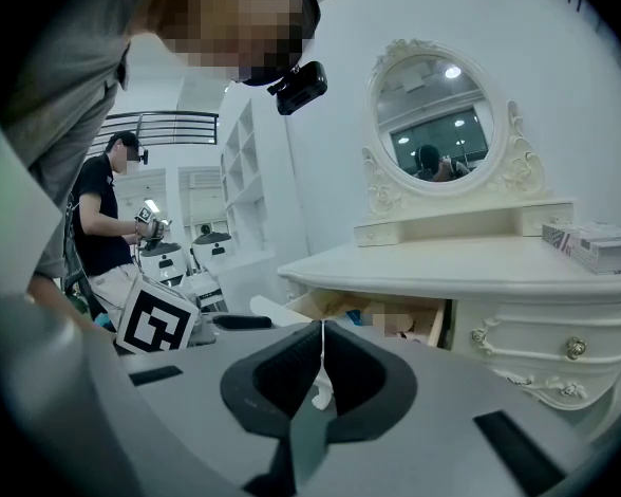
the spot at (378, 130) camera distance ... 55.6 centimetres
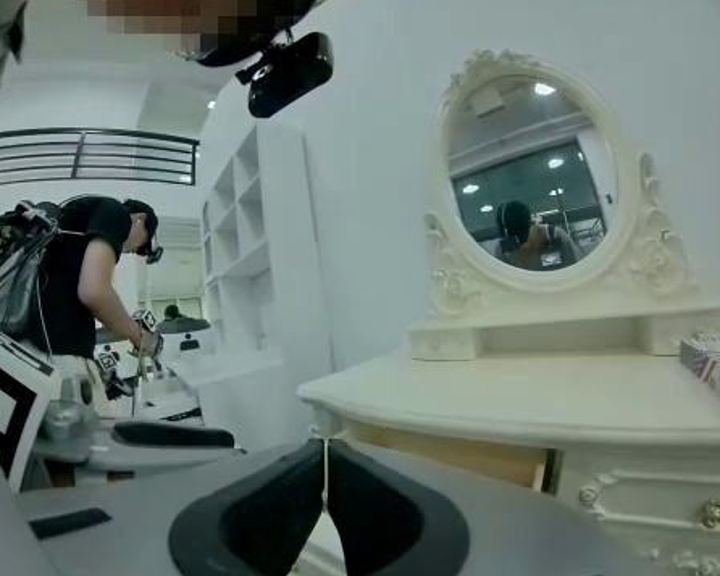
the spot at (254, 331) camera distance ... 146.6 centimetres
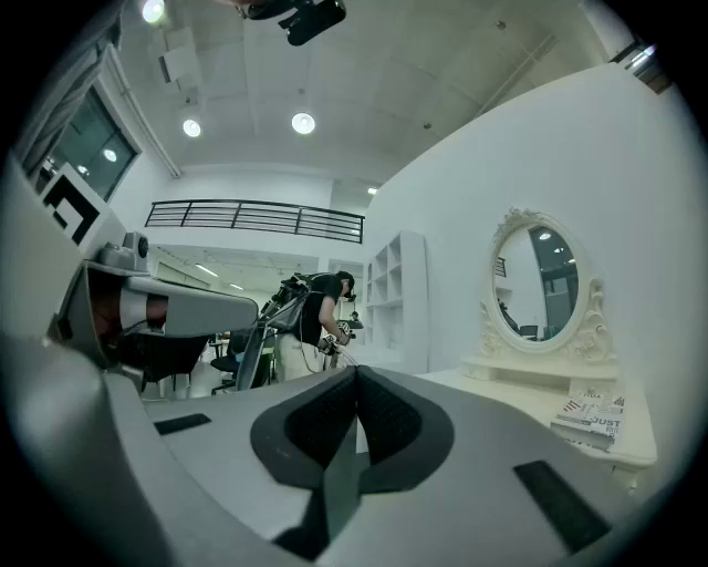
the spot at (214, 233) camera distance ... 297.1 centimetres
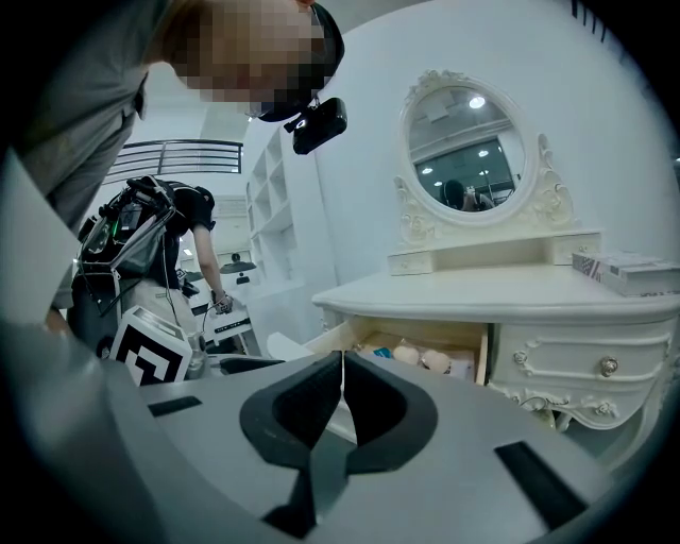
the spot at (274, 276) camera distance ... 144.5 centimetres
